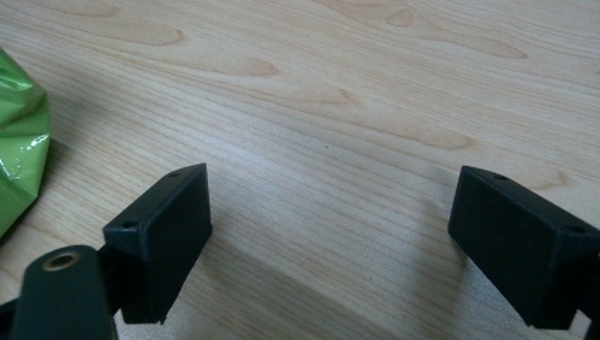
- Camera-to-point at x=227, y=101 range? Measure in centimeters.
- 12.7 centimeters.
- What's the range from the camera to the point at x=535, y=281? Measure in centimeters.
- 6.2 centimeters.
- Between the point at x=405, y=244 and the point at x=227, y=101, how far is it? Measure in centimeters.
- 8.7 centimeters.
